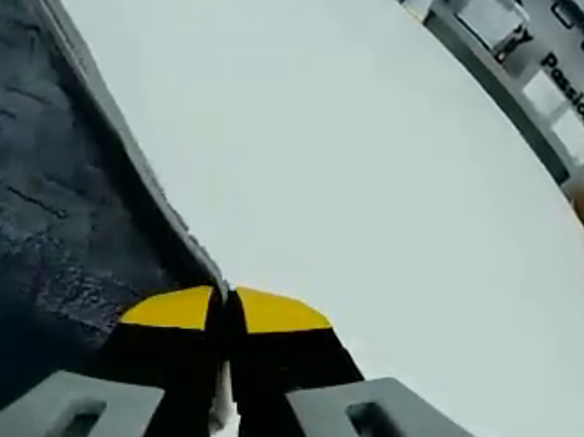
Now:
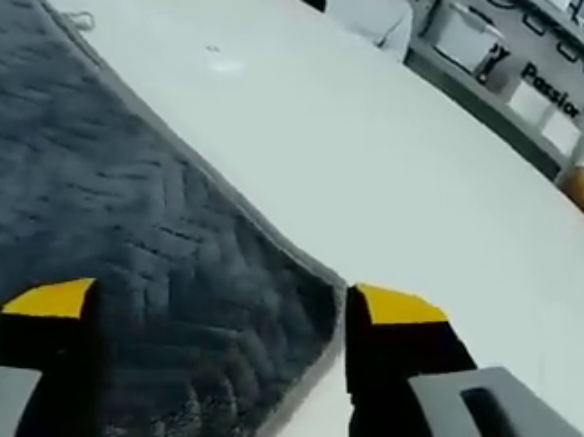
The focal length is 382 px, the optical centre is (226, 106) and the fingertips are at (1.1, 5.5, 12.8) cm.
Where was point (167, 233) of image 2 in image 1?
[15, 197]
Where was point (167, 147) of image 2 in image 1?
[67, 77]
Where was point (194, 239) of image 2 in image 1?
[55, 211]
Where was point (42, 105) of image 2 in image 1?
out of view
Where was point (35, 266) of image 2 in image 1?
out of view
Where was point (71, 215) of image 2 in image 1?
out of view
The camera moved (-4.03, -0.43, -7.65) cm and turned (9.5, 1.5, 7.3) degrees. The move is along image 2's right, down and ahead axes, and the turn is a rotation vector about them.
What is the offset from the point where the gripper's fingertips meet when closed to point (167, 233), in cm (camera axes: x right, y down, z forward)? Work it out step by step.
Match in image 1: (15, 197)
Lens distortion: too large to triangulate
Depth ≈ 18.0 cm
Right of the camera ≈ -2.9 cm
Down from the camera ≈ 6.3 cm
Offset = (right, down, depth) − fingertips = (-2.9, 6.3, 18.0) − (1.1, 5.5, 12.8) = (-4.0, 0.8, 5.2) cm
Would the fingertips close on that exact spot? no
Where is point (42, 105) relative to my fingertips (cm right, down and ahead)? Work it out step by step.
Match in image 1: out of view, so can't triangulate
Depth ≈ 22.7 cm
Right of the camera ≈ -11.9 cm
Down from the camera ≈ 0.0 cm
Offset = (right, down, depth) − fingertips = (-11.9, 0.0, 22.7) − (1.1, 5.5, 12.8) = (-13.0, -5.5, 9.9) cm
Would the fingertips close on that exact spot? no
